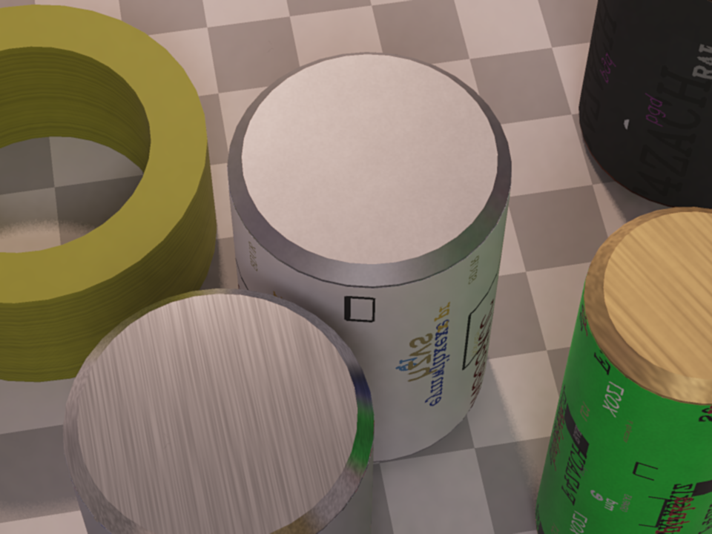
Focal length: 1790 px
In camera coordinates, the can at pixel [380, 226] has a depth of 17.7 inches.
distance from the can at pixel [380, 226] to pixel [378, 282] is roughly 0.6 inches
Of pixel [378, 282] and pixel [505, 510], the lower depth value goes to pixel [378, 282].
